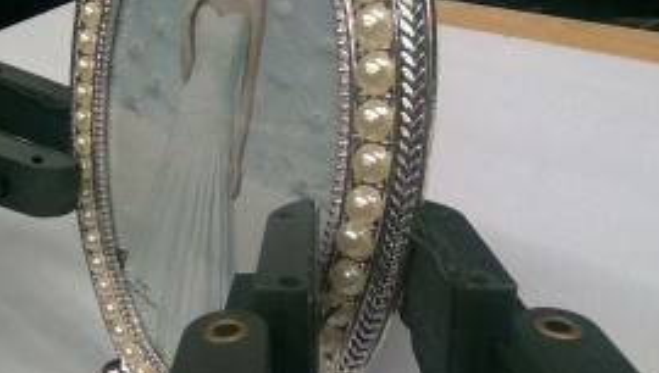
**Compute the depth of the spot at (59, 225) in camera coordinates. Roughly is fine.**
25 centimetres

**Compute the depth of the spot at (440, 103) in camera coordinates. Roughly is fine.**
32 centimetres

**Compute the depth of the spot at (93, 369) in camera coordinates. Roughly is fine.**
19 centimetres

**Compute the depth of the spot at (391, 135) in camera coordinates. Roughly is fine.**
9 centimetres

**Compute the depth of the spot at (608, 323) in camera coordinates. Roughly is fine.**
19 centimetres

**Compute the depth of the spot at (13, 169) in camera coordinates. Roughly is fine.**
15 centimetres

